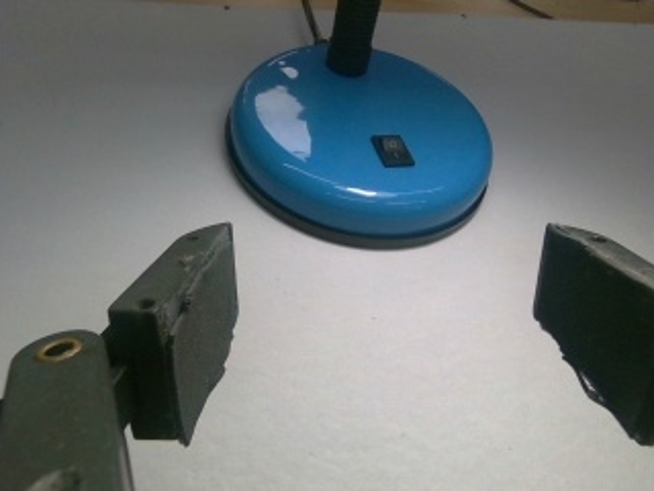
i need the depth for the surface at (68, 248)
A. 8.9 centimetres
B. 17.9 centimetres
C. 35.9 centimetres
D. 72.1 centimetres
B
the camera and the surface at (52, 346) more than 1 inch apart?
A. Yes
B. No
A
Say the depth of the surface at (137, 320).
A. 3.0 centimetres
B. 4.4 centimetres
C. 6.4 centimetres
C
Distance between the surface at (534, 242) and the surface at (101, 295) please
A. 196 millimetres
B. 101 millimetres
A
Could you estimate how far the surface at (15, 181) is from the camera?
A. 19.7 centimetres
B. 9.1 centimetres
A
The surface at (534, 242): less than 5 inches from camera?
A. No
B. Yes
A
